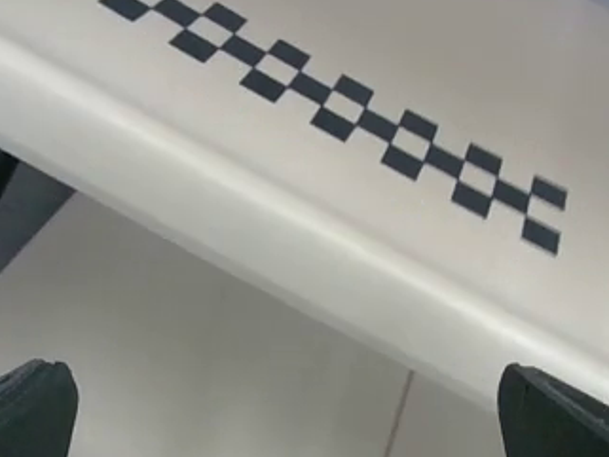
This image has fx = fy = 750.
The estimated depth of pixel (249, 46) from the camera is 243 mm.
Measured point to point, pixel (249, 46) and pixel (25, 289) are 211 mm apart.
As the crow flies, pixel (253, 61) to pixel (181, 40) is 23 mm.
